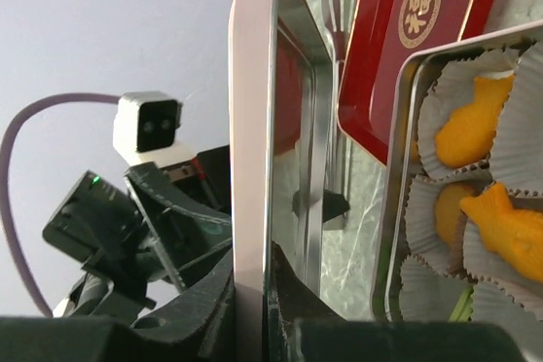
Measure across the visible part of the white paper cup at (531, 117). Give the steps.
Actual span: about 6.9 cm
Endpoints: (531, 47), (531, 196)
Apparent span = 196 - 47 = 149 px
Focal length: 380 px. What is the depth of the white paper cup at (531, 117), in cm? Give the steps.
Distance = focal length * actual span / apparent span = 380 * 6.9 / 149 = 17.6 cm
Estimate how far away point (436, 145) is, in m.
0.247
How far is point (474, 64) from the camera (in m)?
0.217
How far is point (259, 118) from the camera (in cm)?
9.7
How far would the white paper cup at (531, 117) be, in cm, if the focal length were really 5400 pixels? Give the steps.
Distance = focal length * actual span / apparent span = 5400 * 6.9 / 149 = 250.1 cm
